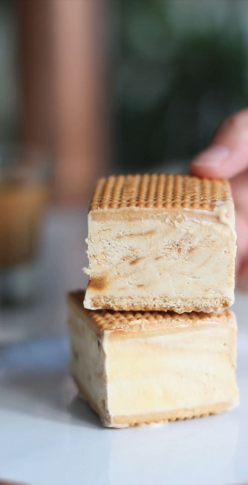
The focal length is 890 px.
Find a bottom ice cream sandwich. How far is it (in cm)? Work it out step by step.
Location: (152, 363)
Edge pixels: (71, 354), (234, 372)
Size in pixels = √((234 - 71)² + (372 - 354)²) = 164 px
Physical size ≈ 6.5 cm
Distance from the camera = focal length · physical size / size in pixels = 890 · 6.5 / 164 = 35.3 cm
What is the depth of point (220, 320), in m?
0.349
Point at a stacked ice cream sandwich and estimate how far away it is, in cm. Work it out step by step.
Location: (158, 300)
Edge pixels: (148, 422), (165, 176)
Size in pixels = √((165 - 148)² + (422 - 176)²) = 247 px
Physical size ≈ 9.6 cm
Distance from the camera = focal length · physical size / size in pixels = 890 · 9.6 / 247 = 34.6 cm
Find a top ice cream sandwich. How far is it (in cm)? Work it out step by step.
Location: (161, 243)
Edge pixels: (88, 246), (235, 242)
Size in pixels = √((235 - 88)² + (246 - 242)²) = 147 px
Physical size ≈ 5.7 cm
Distance from the camera = focal length · physical size / size in pixels = 890 · 5.7 / 147 = 34.5 cm
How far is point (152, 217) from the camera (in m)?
0.337
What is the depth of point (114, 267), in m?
0.344
